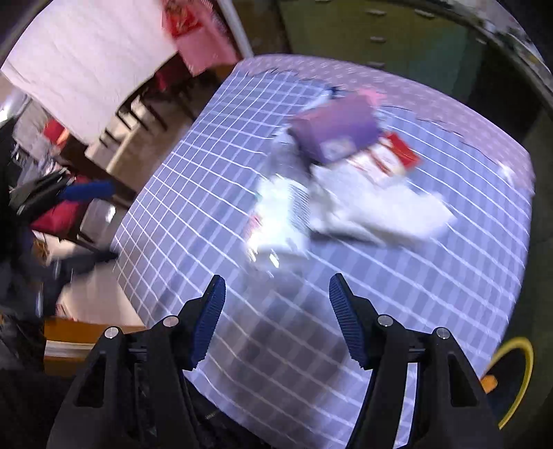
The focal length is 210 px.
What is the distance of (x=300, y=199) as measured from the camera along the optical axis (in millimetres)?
191

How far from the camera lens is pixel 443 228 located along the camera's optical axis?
189mm

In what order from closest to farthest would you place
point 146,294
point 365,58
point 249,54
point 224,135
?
point 146,294 < point 224,135 < point 249,54 < point 365,58

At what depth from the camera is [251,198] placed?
0.265m

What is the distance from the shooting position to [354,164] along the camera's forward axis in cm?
20.8

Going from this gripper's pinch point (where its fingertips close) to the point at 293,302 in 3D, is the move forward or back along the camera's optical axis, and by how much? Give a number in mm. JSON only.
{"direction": "forward", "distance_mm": 81}

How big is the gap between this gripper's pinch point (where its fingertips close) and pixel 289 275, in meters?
0.093

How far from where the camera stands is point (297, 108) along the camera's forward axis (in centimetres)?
30.1

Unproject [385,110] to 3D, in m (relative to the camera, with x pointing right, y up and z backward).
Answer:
(0.172, 0.183, -0.262)

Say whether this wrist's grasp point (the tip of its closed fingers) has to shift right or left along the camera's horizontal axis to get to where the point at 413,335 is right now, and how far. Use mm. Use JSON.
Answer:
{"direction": "right", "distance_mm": 56}

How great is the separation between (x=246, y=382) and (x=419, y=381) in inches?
7.78

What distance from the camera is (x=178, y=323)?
0.073 metres

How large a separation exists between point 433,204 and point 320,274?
149mm

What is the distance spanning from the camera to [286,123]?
295 millimetres

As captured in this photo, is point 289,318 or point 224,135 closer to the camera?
point 289,318

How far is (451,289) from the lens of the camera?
165 millimetres

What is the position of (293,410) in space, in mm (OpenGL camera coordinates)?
(21, -196, -165)

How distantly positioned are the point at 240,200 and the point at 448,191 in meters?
0.272

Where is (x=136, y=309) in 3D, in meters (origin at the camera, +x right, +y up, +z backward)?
(-0.207, -0.123, -0.254)

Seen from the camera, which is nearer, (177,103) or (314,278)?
(314,278)

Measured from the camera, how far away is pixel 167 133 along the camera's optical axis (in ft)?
5.255

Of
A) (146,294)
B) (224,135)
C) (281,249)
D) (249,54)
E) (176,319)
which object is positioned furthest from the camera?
(249,54)

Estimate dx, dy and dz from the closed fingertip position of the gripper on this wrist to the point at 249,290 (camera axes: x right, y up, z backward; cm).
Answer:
(-2.9, -3.2, -9.7)

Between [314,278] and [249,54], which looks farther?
[249,54]

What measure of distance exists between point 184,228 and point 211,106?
0.261m

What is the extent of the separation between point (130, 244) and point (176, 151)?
188 mm

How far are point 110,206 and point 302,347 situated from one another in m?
2.178
